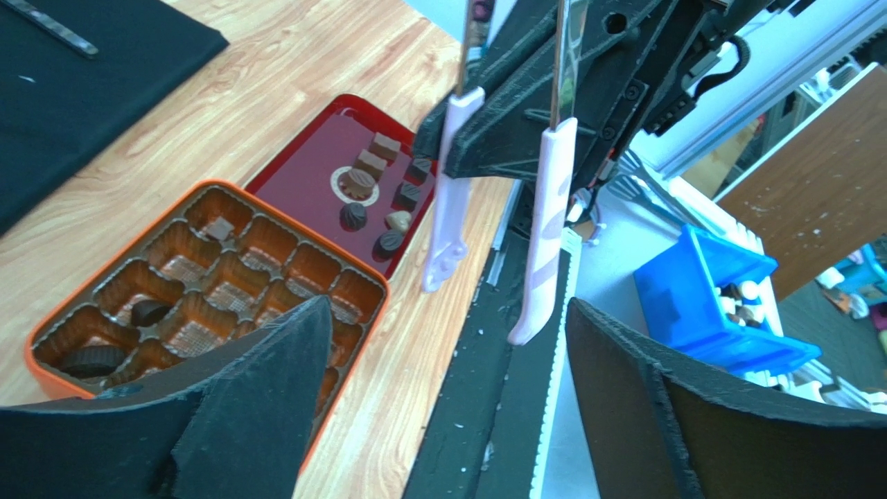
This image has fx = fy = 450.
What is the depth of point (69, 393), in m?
0.261
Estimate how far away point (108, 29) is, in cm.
44.9
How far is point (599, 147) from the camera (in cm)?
19.3
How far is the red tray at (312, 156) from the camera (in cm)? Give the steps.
Physical span ~ 16.6 cm
Edges: (295, 138), (422, 218)
Span in pixels = sqrt((422 - 295)**2 + (218 - 138)**2) = 150 px
Depth = focal length * physical span / span in pixels = 450 * 16.6 / 150 = 49.8 cm
